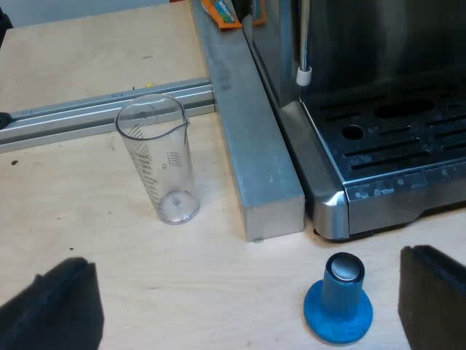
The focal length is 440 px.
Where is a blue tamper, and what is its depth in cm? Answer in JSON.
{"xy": [338, 299], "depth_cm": 30.8}
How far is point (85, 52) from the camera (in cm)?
61.3
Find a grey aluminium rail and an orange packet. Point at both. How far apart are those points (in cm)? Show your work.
Grey aluminium rail: pixel (103, 110), depth ≈ 48.3 cm
Orange packet: pixel (222, 13), depth ≈ 53.5 cm
Difference across the image ≈ 17.9 cm
Depth difference = 53.5 - 48.3 = 5.2 cm
Straight-line distance = √(difference across the image² + depth difference²) = √(17.9² + 5.2²) = 18.6 cm
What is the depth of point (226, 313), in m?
0.349
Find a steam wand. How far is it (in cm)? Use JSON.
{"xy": [303, 44], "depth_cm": 38.0}
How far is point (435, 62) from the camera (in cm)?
43.0
